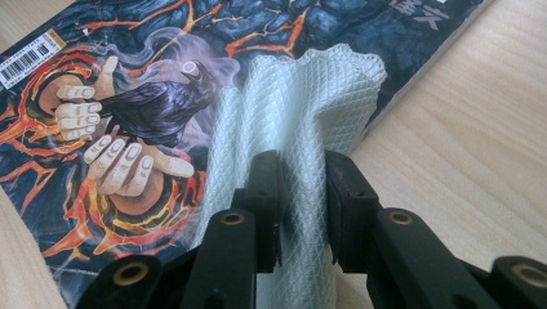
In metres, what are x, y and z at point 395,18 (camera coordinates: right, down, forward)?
(0.061, -0.067, 0.138)

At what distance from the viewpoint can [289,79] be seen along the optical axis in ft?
0.335

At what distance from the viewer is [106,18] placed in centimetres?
16.3

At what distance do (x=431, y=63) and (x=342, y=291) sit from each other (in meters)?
0.113

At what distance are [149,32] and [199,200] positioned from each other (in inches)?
4.08

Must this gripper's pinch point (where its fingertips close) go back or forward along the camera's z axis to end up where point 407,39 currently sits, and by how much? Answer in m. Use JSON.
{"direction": "forward", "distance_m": 0.020}

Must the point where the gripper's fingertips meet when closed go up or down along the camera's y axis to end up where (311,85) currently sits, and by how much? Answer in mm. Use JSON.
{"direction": "up", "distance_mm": 30}

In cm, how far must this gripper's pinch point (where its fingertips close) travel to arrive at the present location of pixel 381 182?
3.9

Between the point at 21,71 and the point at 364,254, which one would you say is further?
the point at 21,71

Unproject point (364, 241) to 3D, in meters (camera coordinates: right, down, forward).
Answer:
(0.023, 0.022, 0.071)

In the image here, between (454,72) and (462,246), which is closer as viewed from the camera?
(462,246)

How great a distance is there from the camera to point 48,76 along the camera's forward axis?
5.96 inches

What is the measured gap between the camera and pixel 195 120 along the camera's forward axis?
13.2 cm

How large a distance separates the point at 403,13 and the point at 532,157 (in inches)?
3.43

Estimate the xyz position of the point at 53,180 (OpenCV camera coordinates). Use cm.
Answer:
(-10.1, 1.2, 12.8)

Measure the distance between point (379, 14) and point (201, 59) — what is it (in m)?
0.093

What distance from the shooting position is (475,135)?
0.124 metres

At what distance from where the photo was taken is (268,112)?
101 millimetres

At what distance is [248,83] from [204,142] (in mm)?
36

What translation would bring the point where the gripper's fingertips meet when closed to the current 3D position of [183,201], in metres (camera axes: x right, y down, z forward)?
(-0.046, 0.013, 0.005)

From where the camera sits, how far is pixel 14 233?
130 millimetres

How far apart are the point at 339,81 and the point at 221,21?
0.307ft

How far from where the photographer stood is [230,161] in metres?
0.098

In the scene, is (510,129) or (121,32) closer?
(510,129)

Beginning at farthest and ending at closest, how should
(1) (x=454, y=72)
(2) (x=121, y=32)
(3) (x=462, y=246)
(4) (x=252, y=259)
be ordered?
1. (2) (x=121, y=32)
2. (1) (x=454, y=72)
3. (3) (x=462, y=246)
4. (4) (x=252, y=259)

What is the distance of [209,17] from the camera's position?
0.154 m

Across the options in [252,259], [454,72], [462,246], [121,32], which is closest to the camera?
[252,259]
